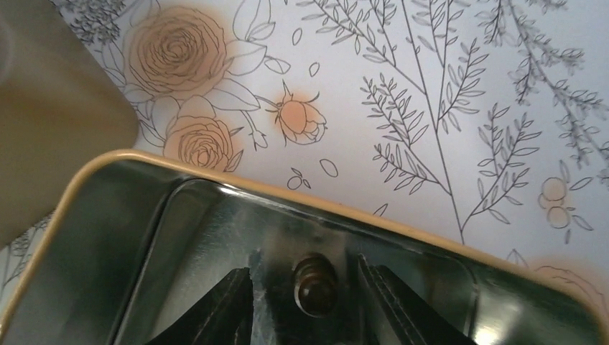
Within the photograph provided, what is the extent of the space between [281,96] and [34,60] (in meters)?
0.07

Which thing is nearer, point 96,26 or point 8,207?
point 8,207

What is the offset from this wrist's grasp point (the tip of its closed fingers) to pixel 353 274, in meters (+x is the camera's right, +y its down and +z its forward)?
(0.014, -0.002, 0.005)

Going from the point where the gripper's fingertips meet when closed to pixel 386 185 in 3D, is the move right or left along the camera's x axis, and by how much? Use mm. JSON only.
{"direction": "right", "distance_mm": 28}

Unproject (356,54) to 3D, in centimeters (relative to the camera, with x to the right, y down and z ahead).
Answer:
(2.0, -4.8, 12.2)

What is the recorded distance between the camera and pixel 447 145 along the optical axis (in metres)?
0.12

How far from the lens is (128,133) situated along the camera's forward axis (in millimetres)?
110

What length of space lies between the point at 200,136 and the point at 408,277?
0.293 feet

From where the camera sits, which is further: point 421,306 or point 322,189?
point 322,189

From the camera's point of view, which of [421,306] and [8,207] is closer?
[421,306]

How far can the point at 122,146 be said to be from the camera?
11.2 centimetres

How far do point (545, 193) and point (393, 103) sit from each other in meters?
0.07

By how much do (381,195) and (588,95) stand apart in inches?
3.64

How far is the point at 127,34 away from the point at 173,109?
0.123ft

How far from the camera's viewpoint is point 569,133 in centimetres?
11.8

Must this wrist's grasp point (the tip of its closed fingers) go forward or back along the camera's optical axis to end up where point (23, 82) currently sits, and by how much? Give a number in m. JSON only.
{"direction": "back", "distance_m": 0.027}

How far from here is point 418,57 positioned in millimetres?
122

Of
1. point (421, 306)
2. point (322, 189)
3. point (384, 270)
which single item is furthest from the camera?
point (322, 189)

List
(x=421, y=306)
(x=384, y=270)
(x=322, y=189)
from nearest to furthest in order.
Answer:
(x=421, y=306), (x=384, y=270), (x=322, y=189)

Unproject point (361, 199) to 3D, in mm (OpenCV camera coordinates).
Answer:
(21, 9, 114)

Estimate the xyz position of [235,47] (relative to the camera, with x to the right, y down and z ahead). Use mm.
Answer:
(-28, -51, 122)

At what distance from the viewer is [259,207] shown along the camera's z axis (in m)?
0.11

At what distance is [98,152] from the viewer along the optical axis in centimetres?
10.3

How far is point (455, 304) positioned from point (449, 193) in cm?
3.8

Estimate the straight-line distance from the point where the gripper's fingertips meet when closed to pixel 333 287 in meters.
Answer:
0.008

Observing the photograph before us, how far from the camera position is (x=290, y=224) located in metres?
0.11

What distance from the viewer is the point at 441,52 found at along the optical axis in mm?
122
